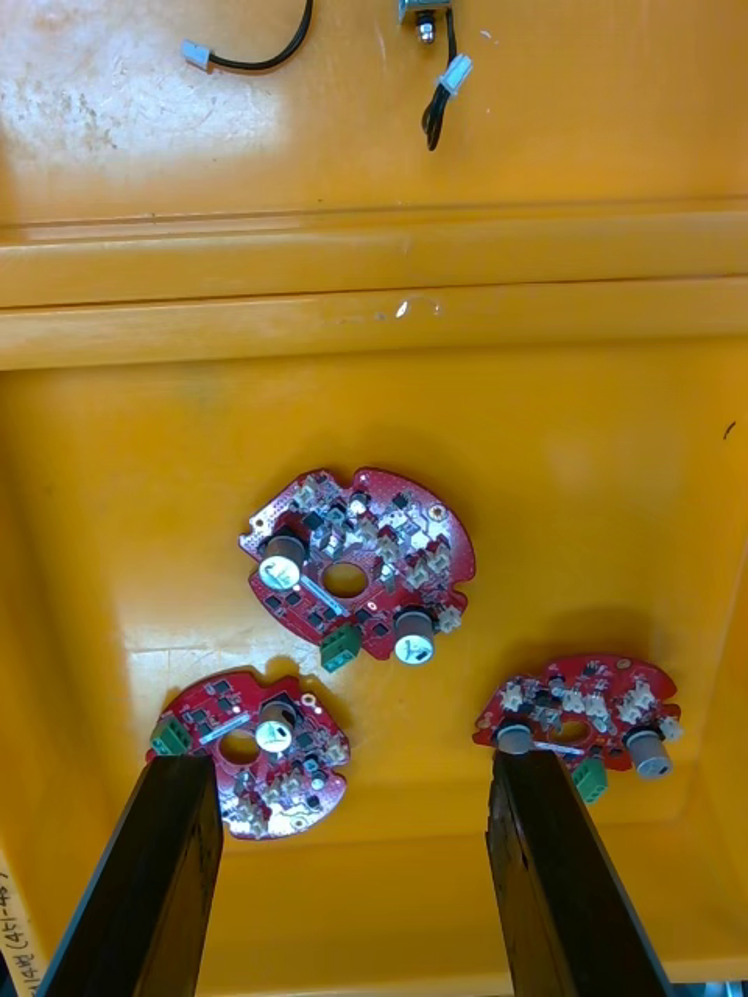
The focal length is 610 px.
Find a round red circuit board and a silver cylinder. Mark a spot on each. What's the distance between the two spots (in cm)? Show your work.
Round red circuit board: pixel (603, 701), depth ≈ 27.2 cm
Silver cylinder: pixel (647, 753), depth ≈ 27.8 cm
Difference across the image ≈ 3.5 cm
Depth difference = 27.8 - 27.2 = 0.6 cm
Total distance = sqrt(difference across the image^2 + depth difference^2) = sqrt(3.5^2 + 0.6^2) = 3.6 cm
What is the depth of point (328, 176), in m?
0.201
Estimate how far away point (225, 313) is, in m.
0.155
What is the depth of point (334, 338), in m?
0.158
